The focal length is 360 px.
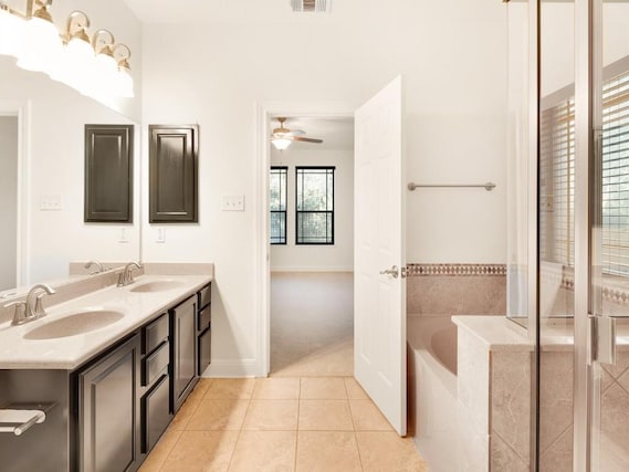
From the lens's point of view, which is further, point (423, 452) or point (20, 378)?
point (423, 452)

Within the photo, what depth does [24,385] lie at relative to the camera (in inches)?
45.1

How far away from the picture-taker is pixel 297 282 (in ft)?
23.5

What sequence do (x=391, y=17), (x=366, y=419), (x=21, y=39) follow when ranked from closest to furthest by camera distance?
(x=21, y=39)
(x=366, y=419)
(x=391, y=17)

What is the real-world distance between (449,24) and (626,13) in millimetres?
2186

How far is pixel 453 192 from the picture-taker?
2.80 meters

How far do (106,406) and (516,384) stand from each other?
149 cm

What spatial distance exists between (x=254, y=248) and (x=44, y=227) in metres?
1.39

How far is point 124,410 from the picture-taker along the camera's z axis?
1.51 metres

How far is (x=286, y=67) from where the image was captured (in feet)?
9.25

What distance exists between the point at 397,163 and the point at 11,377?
6.51 feet

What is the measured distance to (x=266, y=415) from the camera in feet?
7.54

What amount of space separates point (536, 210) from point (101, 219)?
2400 mm

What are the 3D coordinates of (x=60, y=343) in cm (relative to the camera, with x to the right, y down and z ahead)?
(-92, 39, 128)

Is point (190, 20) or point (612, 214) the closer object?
point (612, 214)

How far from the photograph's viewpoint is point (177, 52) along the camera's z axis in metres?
2.81

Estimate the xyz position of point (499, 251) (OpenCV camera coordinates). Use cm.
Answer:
(145, 12, 284)

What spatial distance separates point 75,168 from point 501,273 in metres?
3.01

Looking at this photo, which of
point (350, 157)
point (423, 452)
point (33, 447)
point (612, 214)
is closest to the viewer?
point (612, 214)

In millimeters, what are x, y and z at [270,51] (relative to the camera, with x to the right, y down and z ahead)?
(-350, -1457, 2814)

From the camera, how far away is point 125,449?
1.52m

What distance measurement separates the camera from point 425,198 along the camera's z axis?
2.80m

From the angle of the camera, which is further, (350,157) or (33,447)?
(350,157)
